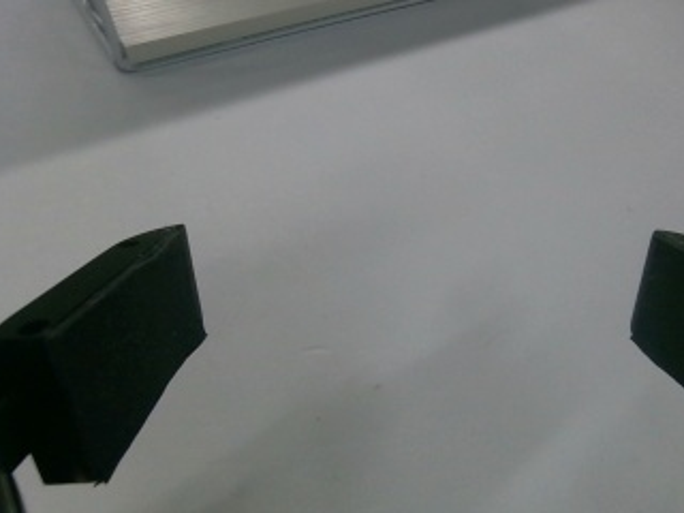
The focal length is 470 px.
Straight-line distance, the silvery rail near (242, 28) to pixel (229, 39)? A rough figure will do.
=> Approx. 1 centimetre
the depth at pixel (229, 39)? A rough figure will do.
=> Approx. 25 centimetres
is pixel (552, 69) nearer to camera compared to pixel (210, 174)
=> No
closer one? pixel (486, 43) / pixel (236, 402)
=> Pixel (236, 402)
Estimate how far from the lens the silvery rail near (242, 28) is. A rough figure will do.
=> Approx. 25 centimetres
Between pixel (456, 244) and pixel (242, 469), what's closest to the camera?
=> Pixel (242, 469)
